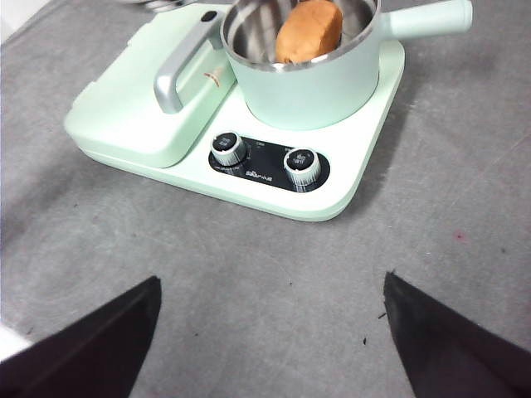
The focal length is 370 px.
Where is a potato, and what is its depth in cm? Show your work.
Location: (309, 30)
Endpoints: (279, 31), (341, 31)
Apparent size = 341 - 279 = 62 px
True size ≈ 6.2 cm
Distance = focal length · true size / apparent size = 370 · 6.2 / 62 = 37.0 cm
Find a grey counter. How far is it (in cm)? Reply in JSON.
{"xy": [447, 208], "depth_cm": 37.0}
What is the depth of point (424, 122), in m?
0.433
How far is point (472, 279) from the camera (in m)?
0.329
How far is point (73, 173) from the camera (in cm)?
51.5
